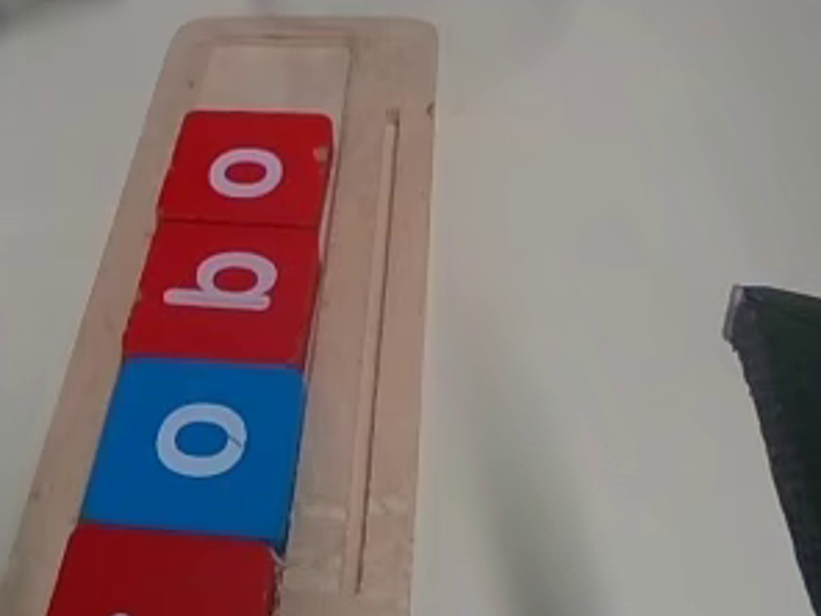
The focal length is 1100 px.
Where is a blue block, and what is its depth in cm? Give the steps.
Location: (198, 453)
Edges: (103, 430), (295, 461)
Size in the image = √((295 − 103)² + (461 − 430)²) = 194 px
True size ≈ 3.0 cm
Depth = focal length × true size ÷ size in the image = 1100 × 3.0 ÷ 194 = 17.0 cm
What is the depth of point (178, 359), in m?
0.18
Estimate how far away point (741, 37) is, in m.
0.26
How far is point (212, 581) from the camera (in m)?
0.15
